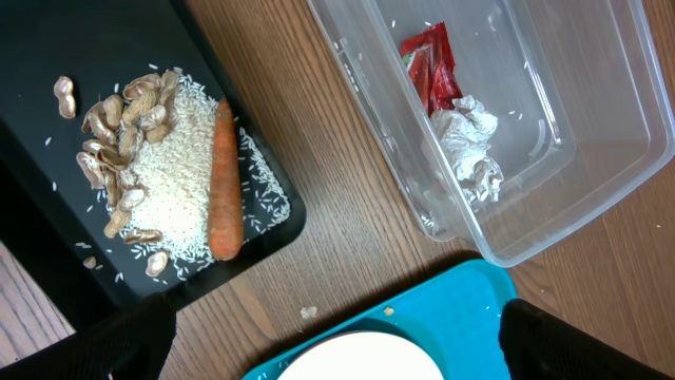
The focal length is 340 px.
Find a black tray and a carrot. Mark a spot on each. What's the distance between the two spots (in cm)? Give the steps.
Black tray: at (88, 40), depth ≈ 25.3 cm
Carrot: at (226, 225), depth ≈ 26.3 cm
Offset in the image plane ≈ 17.2 cm
Depth offset = 26.3 − 25.3 = 1.0 cm
Total distance = √(offset in the image plane² + depth offset²) = √(17.2² + 1.0²) = 17.2 cm
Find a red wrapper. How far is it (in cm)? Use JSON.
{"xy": [427, 57], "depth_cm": 29.0}
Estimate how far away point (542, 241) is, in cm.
24.6
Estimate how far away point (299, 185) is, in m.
0.31
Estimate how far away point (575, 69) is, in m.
0.30
